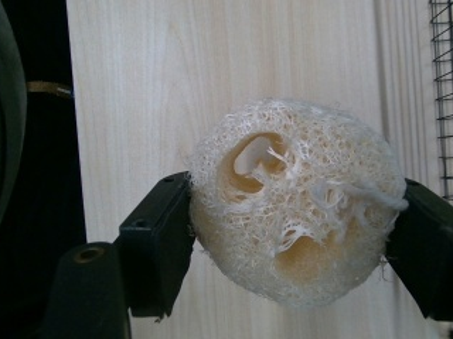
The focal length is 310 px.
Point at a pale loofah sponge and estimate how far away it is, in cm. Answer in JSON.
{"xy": [299, 187], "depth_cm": 6.7}
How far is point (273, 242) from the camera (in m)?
0.07
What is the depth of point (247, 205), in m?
0.07
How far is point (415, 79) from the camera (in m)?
0.21
